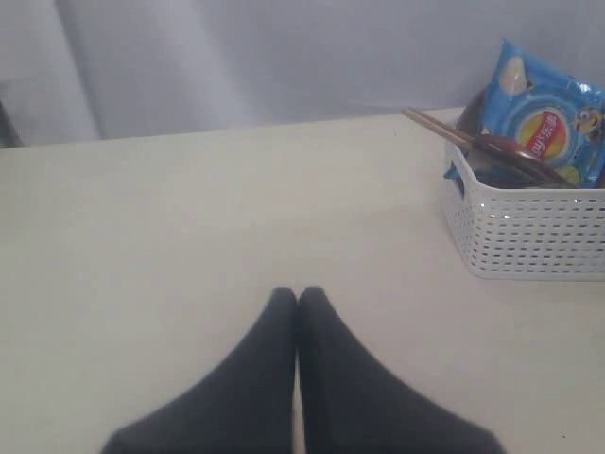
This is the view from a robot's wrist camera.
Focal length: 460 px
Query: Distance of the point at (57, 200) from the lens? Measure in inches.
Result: 20.8
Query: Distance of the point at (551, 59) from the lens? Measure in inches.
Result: 27.0
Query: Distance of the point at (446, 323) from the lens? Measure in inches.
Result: 14.0
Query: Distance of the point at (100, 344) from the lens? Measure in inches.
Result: 14.1
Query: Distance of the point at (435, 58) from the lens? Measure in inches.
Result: 26.7
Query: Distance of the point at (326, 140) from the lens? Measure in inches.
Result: 24.7
